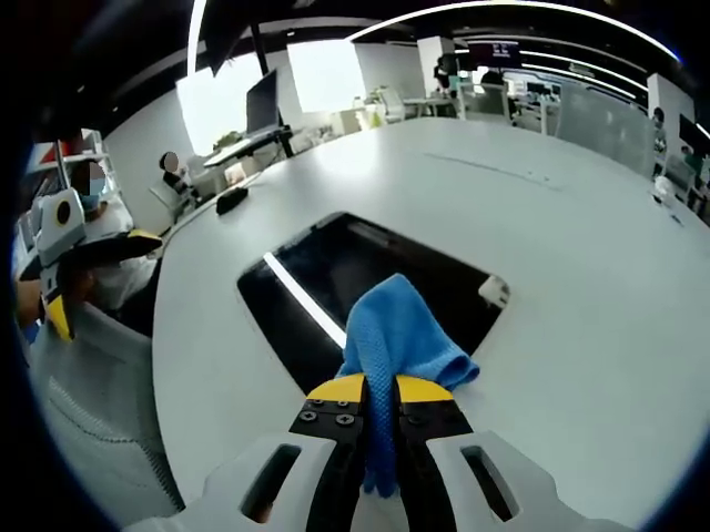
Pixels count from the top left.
Along the camera's viewing axis, pixel [524, 267] is 17.6 cm out.
How much farther pixel [529, 183] is than pixel [351, 262] from the camera: 8.1 cm.
From where the picture was taken, pixel [417, 265] is about 19.4 cm away.
The straight-line distance between pixel [417, 265] and pixel [227, 370] is 18.1 cm.
The camera is separated from pixel [227, 370] by 15.1 cm.
The distance from the camera to pixel [274, 371] is 14.7 cm.
Along the camera's viewing axis, pixel [274, 360] is 15.5 cm out.
